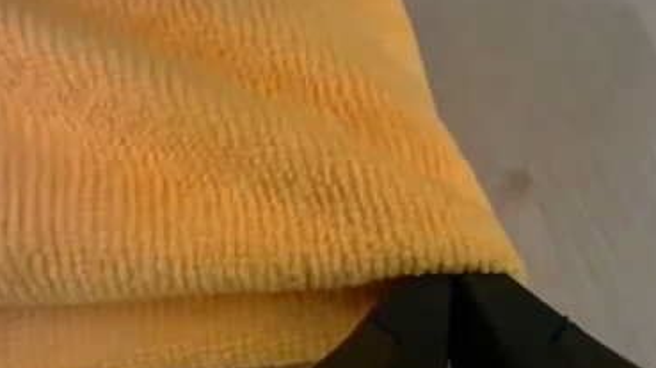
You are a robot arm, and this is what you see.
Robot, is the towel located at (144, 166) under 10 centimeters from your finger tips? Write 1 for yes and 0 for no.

1

